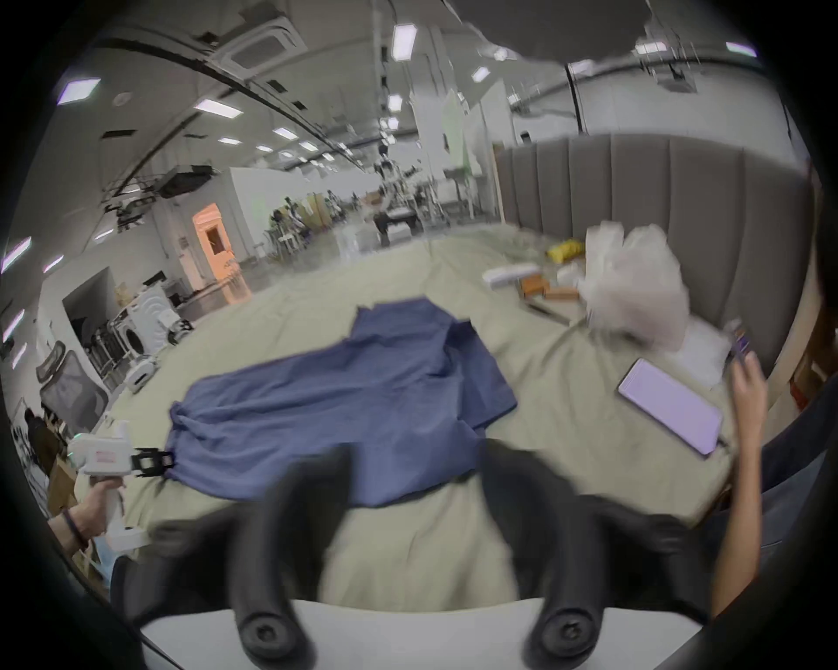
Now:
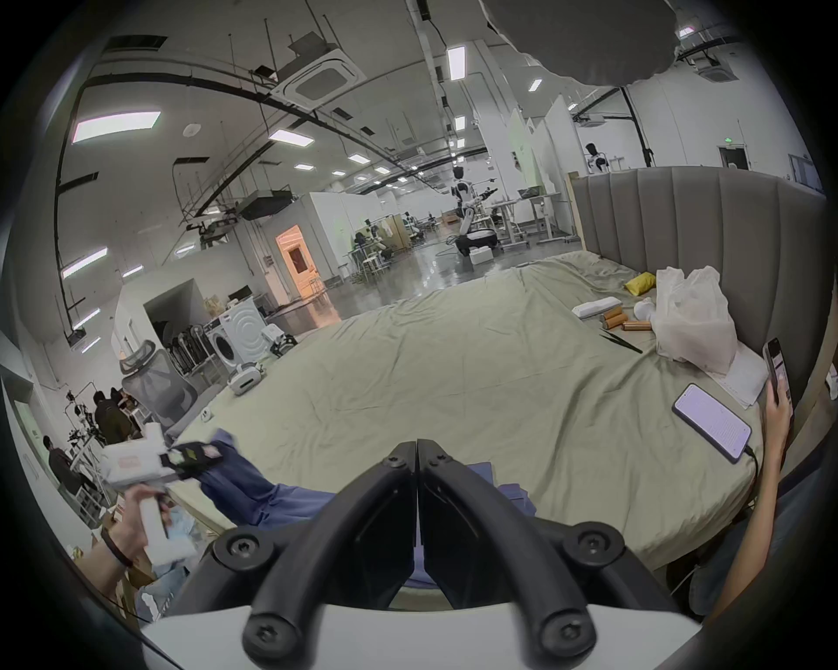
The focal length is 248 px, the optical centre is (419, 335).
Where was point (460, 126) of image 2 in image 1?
[395, 106]
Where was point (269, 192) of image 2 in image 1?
[190, 167]
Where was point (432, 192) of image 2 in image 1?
[358, 171]
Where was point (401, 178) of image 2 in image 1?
[327, 155]
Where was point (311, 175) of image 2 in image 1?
[235, 150]
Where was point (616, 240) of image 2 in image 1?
[539, 208]
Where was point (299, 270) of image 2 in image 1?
[215, 251]
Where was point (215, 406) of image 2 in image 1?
[116, 408]
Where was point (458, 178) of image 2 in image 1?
[383, 155]
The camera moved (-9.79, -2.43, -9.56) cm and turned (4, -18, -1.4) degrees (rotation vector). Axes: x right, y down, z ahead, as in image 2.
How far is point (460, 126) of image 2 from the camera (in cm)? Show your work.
Same point in image 1: (395, 106)
Lens distortion: too large to triangulate
Estimated depth ≈ 531.2 cm
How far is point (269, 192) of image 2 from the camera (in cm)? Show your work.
Same point in image 1: (190, 167)
Lens distortion: too large to triangulate
Estimated depth ≈ 545.2 cm
